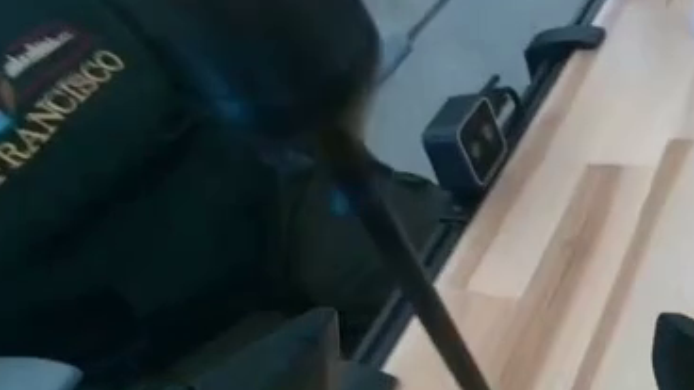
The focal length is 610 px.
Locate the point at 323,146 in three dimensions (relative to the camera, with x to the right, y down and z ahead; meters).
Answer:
(-0.003, -0.006, 0.081)

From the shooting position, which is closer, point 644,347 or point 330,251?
point 644,347

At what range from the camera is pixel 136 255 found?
60.5cm

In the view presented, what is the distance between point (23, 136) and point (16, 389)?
0.212 metres

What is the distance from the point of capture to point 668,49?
0.412 meters

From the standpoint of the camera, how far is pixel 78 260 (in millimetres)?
577

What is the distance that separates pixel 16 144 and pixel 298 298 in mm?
318

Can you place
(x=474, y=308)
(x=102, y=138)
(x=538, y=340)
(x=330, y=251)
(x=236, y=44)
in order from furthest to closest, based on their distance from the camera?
(x=330, y=251)
(x=102, y=138)
(x=474, y=308)
(x=538, y=340)
(x=236, y=44)

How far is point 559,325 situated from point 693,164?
128 mm

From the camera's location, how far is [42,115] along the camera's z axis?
21.16 inches

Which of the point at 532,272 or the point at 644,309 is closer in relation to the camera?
the point at 644,309

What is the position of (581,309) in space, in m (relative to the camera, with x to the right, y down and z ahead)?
(0.113, 0.055, 0.280)

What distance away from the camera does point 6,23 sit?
0.533 m

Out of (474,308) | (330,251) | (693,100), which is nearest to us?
(474,308)

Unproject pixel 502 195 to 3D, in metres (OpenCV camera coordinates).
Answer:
(0.096, 0.000, 0.371)

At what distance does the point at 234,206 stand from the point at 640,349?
0.491 m

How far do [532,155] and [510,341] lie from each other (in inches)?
5.79

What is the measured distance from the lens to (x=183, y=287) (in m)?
0.639

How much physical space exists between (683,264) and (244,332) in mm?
506

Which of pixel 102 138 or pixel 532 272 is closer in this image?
pixel 532 272

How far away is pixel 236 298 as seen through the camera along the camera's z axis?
0.686 metres

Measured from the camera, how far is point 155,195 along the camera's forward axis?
0.612 m

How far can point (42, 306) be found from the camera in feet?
1.897
